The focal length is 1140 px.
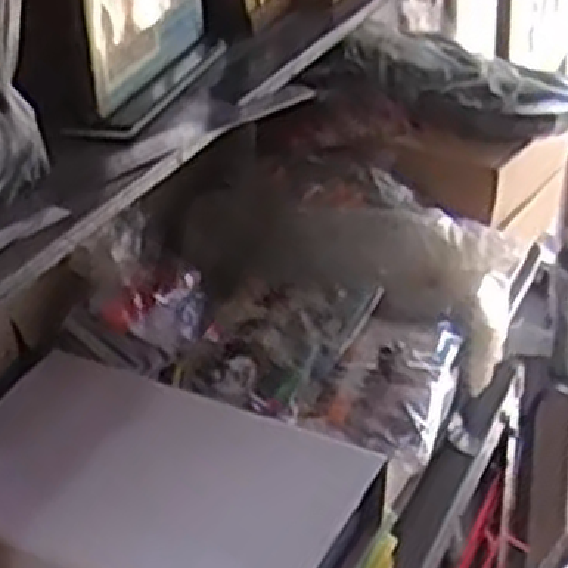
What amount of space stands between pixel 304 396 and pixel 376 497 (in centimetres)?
11.4

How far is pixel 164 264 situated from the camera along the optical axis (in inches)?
39.53

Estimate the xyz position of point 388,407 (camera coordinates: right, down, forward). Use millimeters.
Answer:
(79, 96, 894)

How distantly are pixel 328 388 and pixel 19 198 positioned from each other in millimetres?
303

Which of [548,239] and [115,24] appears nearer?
[115,24]

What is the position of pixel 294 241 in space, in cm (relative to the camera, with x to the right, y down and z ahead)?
(0.9, -4.1, 108.7)

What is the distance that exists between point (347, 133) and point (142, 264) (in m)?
0.284

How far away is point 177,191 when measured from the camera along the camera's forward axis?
43.01 inches

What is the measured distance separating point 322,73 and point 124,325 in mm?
382

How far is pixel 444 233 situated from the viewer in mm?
1027

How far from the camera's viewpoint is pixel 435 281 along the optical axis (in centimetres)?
102.6

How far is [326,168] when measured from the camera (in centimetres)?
110.2

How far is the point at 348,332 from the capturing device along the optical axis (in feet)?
3.163

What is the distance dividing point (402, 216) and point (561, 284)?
1.561 ft

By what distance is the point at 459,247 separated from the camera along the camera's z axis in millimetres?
1037

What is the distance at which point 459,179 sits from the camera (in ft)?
3.739

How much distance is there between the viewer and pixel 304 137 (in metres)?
1.134

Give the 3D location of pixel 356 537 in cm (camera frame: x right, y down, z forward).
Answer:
(4.9, 17.6, 80.2)

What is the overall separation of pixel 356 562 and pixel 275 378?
164mm
